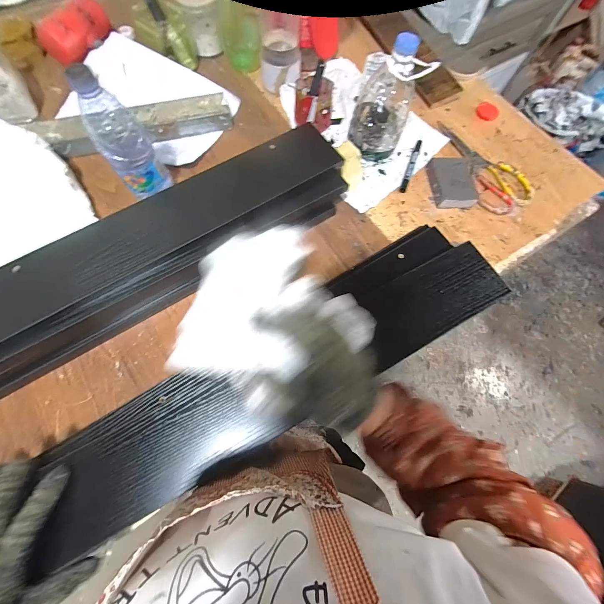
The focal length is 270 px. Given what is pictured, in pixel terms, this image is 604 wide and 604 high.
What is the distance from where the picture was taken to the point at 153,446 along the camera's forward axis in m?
0.310

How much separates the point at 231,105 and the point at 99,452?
0.617 metres

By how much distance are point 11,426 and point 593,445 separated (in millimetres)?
1839

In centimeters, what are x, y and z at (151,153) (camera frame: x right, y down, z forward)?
(-22.1, -21.8, 39.6)

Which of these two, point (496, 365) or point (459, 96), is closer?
point (459, 96)

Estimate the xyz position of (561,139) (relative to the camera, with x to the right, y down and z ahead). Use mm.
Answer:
(1229, -768, 1279)

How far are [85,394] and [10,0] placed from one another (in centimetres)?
85.9

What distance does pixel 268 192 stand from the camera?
0.427 meters

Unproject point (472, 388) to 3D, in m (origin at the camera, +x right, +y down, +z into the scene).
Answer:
(0.763, 0.385, 1.211)

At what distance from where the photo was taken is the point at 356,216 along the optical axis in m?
0.487

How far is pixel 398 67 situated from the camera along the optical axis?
0.411 meters

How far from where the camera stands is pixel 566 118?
1.223m

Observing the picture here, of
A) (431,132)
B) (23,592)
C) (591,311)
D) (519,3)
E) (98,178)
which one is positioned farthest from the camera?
(591,311)

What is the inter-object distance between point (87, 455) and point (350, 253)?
1.457ft

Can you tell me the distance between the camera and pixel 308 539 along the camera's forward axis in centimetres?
18.4

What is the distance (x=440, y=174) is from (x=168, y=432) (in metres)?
0.595

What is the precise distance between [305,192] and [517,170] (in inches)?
17.19

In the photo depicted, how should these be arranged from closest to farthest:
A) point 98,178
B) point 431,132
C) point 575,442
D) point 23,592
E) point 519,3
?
point 23,592 < point 98,178 < point 431,132 < point 519,3 < point 575,442

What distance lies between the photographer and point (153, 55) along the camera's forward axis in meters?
0.514

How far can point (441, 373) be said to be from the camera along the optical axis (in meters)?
1.220

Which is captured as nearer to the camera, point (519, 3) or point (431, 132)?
point (431, 132)

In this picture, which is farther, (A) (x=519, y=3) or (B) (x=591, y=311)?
(B) (x=591, y=311)

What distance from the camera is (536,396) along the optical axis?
1219 mm
